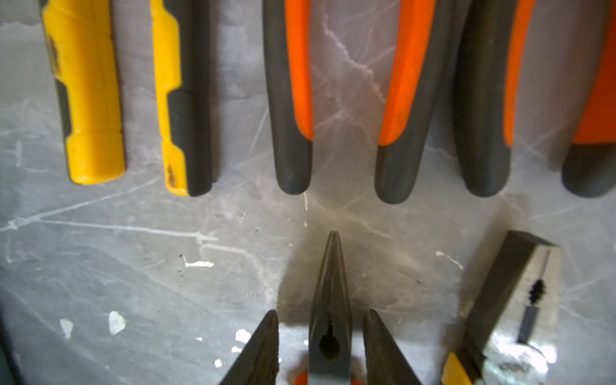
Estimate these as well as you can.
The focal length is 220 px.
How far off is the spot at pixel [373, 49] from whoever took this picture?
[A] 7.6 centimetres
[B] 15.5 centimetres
A
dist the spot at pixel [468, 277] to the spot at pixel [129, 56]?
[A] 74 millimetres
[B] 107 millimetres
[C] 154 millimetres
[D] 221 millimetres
C
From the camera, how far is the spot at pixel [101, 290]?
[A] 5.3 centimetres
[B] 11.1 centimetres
B
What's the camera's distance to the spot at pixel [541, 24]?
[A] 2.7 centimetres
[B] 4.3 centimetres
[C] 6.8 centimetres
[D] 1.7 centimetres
C
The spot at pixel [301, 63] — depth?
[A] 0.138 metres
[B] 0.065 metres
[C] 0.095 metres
B
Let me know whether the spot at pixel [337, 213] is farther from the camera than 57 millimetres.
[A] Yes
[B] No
A
